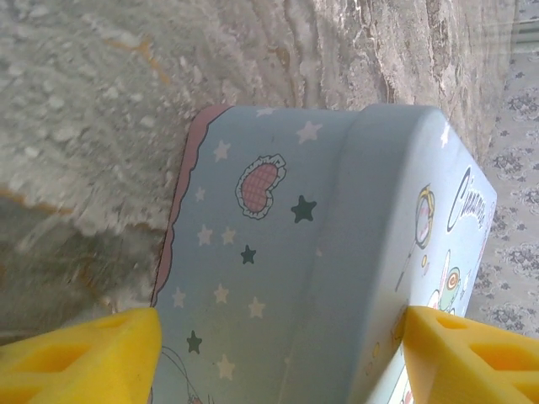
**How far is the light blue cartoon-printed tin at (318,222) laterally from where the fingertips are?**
right by 1.0 centimetres

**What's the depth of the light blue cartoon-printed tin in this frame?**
8.0 centimetres

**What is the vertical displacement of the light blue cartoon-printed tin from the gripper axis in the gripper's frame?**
up by 3.3 centimetres

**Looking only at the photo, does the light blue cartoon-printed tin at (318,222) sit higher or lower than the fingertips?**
higher

